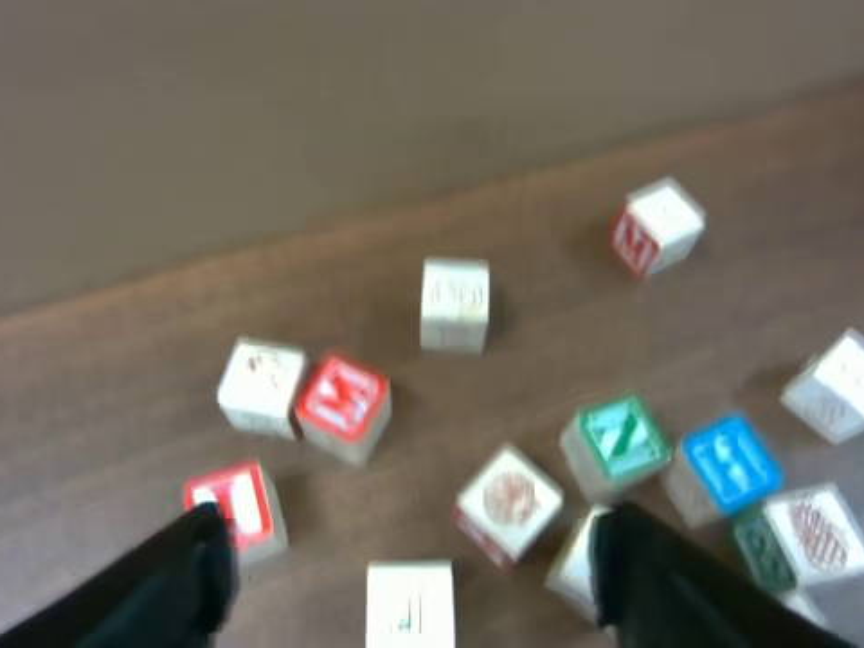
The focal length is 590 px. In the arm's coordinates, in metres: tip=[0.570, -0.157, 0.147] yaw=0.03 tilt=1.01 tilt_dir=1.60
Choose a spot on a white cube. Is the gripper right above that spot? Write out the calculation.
White cube: at (413, 603)
Going straight down, the gripper lands at: (418, 611)
Offset right in the image ≈ -0.003 m
Offset up in the image ≈ 0.002 m
Image right, in the arm's axes = (cos(yaw), sin(yaw)) = (cos(0.03), sin(0.03)) = (1.000, 0.030)
Image up, in the arm's axes = (-sin(yaw), cos(yaw)) = (-0.030, 1.000)
Move = offset right × image right + offset up × image up = -0.003 × (1.000, 0.030) + 0.002 × (-0.030, 1.000) = (-0.003, 0.002) m
New position = tip + move = (0.570, -0.157) + (-0.003, 0.002) = (0.567, -0.155) m
Length of the move = √((-0.003)² + 0.002²) = 0.004 m
Lined up (within 0.02 m)? 0.004 < 0.02, so yes
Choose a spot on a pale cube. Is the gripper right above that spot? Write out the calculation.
Pale cube: at (261, 386)
Going straight down, the gripper lands at: (418, 611)
Offset right in the image ≈ -0.067 m
Offset up in the image ≈ 0.084 m
Image right, in the arm's axes = (cos(yaw), sin(yaw)) = (cos(0.03), sin(0.03)) = (1.000, 0.030)
Image up, in the arm's axes = (-sin(yaw), cos(yaw)) = (-0.030, 1.000)
Move = offset right × image right + offset up × image up = -0.067 × (1.000, 0.030) + 0.084 × (-0.030, 1.000) = (-0.070, 0.082) m
New position = tip + move = (0.570, -0.157) + (-0.070, 0.082) = (0.500, -0.075) m
Length of the move = √((-0.070)² + 0.082²) = 0.108 m
Lined up (within 0.02 m)? 0.108 ≥ 0.02, so no
